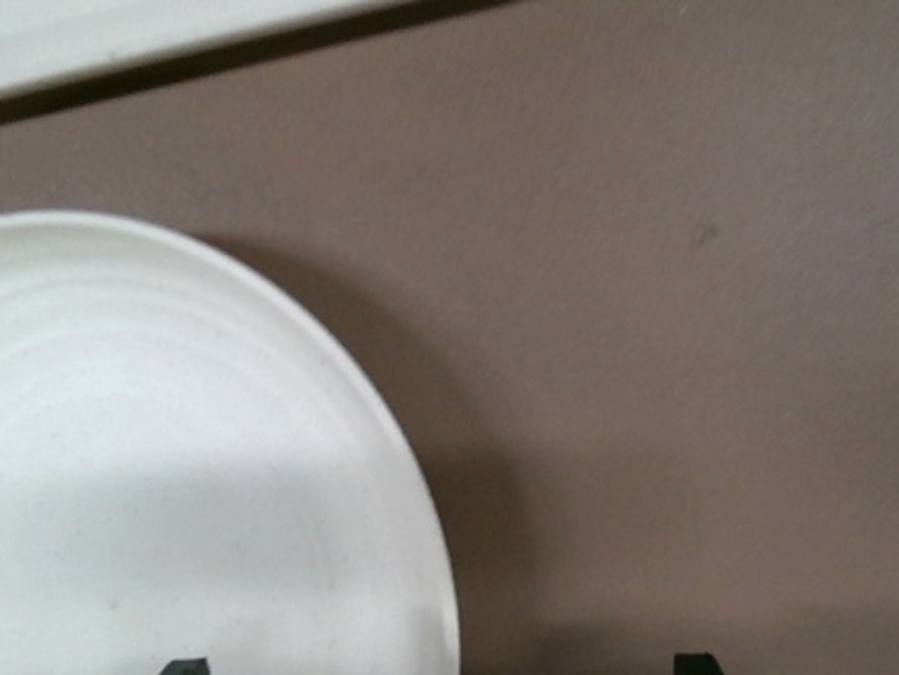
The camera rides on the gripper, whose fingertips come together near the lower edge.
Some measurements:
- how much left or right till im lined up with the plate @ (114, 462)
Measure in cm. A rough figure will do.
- Left 9 centimetres
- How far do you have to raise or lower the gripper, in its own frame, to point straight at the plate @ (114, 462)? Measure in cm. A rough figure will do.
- Up 3 centimetres
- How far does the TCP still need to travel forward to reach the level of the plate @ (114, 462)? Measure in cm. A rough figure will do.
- 5 centimetres
